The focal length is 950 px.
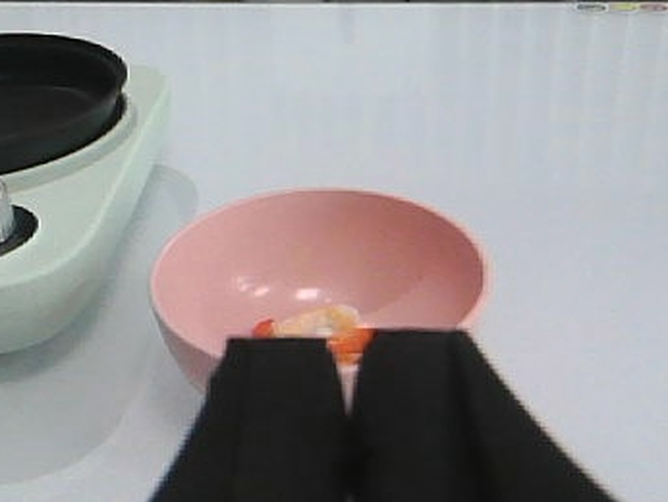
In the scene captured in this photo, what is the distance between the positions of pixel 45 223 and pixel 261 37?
0.44 metres

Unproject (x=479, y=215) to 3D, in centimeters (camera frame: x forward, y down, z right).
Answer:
(52.9, -2.0, 8.1)

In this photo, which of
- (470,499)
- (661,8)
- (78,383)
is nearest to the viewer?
(470,499)

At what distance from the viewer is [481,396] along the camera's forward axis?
0.10m

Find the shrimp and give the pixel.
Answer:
(319, 323)

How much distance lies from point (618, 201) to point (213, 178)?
0.24 meters

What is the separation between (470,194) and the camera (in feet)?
1.81

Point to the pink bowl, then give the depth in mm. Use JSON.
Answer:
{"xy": [323, 265], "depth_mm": 426}

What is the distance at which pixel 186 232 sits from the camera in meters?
0.39

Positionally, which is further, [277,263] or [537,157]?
[537,157]

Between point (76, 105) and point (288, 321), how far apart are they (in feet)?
0.66

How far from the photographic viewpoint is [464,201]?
21.38 inches

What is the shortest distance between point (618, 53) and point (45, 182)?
0.50 meters

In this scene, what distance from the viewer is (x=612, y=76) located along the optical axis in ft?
2.34

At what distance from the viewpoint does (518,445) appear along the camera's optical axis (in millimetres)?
90

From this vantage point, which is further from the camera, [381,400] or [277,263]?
[277,263]

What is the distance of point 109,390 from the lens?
403mm

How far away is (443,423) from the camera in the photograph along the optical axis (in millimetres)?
99

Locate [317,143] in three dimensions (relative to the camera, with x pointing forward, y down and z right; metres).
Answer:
(0.611, -0.069, -0.011)
